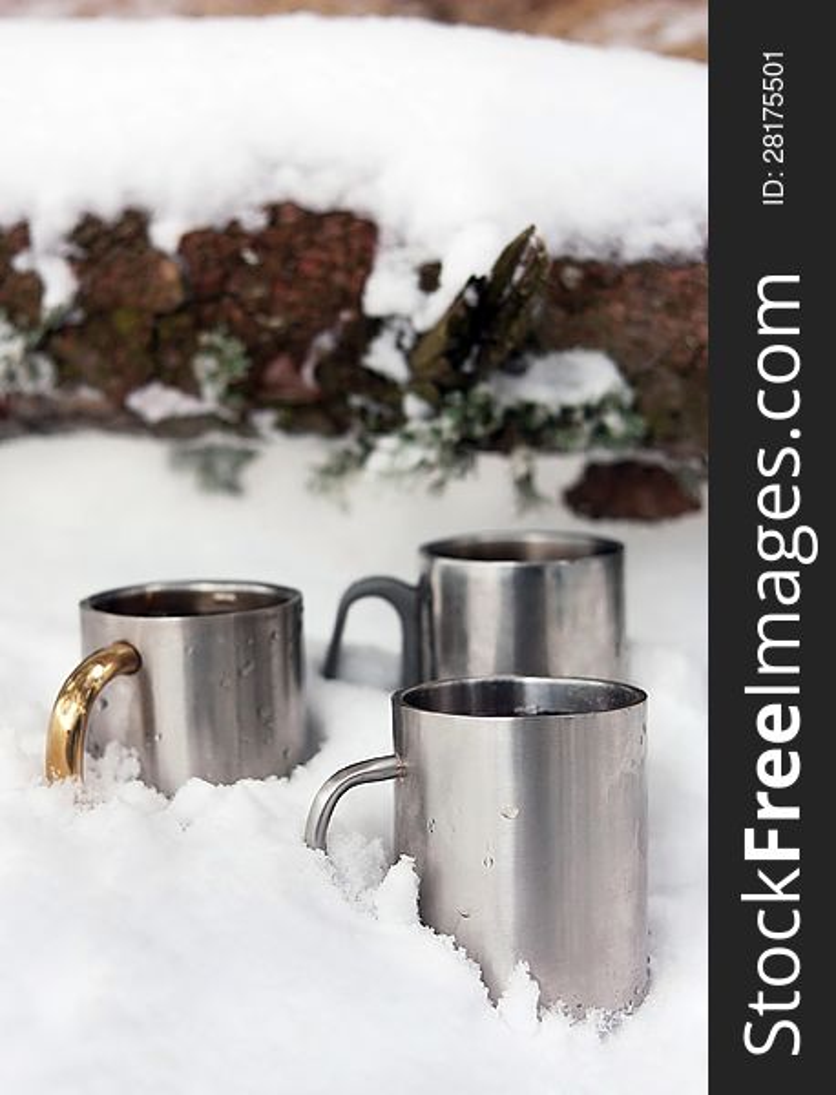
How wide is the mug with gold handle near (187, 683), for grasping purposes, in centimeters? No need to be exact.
Approximately 7cm.
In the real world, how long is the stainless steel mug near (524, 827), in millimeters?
About 111mm, I think.
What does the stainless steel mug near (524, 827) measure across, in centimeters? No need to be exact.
About 8cm across.
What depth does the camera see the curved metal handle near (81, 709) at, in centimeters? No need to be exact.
It's roughly 74cm from the lens.
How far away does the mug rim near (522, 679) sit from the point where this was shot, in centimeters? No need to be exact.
74cm from the camera.
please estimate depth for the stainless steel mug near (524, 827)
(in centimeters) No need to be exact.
Approximately 69cm.
